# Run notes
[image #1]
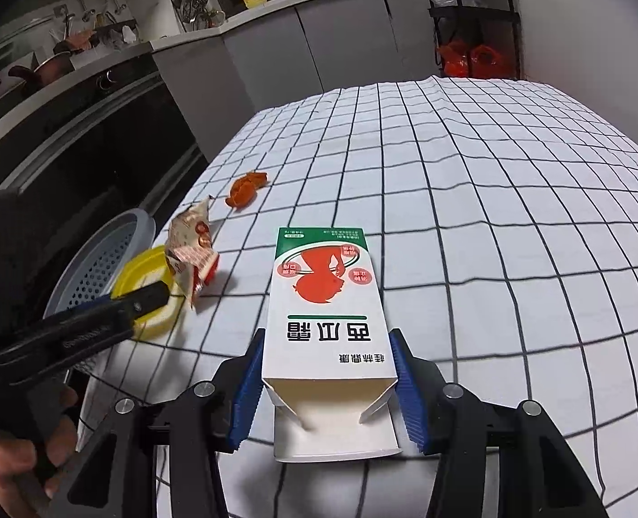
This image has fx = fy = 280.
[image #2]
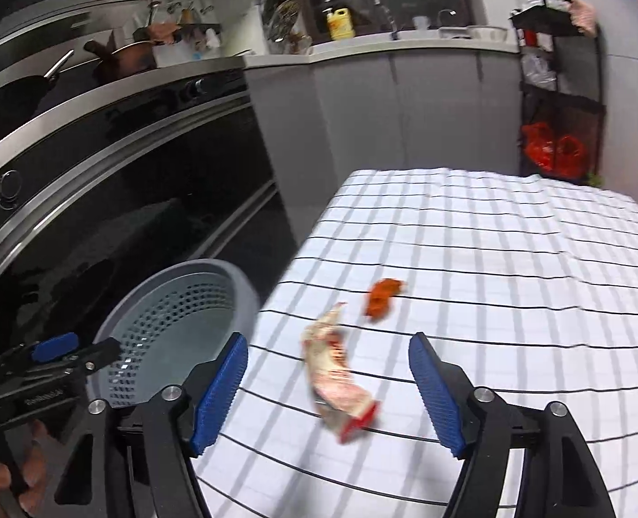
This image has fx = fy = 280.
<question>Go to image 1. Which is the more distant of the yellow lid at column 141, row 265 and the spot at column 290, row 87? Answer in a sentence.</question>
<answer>The spot at column 290, row 87 is the farther one.</answer>
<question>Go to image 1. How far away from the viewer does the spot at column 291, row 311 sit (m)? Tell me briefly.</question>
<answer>Roughly 0.114 meters from the viewpoint.</answer>
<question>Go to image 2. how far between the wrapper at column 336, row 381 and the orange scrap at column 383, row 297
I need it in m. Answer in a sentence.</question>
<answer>The distance is about 0.102 meters.</answer>
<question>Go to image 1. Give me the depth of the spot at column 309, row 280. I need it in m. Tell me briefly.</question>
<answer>Approximately 0.126 meters.</answer>
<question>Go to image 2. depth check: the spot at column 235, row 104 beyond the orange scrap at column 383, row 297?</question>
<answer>Yes.</answer>
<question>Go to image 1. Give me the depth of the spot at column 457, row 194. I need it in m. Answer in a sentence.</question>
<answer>That's 0.192 meters.</answer>
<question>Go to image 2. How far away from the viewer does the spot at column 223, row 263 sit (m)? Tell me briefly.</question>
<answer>About 0.358 meters from the camera.</answer>
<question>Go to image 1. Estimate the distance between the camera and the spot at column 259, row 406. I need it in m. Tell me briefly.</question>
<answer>0.130 meters, roughly.</answer>
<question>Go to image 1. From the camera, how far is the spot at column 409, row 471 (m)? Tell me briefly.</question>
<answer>Close to 0.087 meters.</answer>
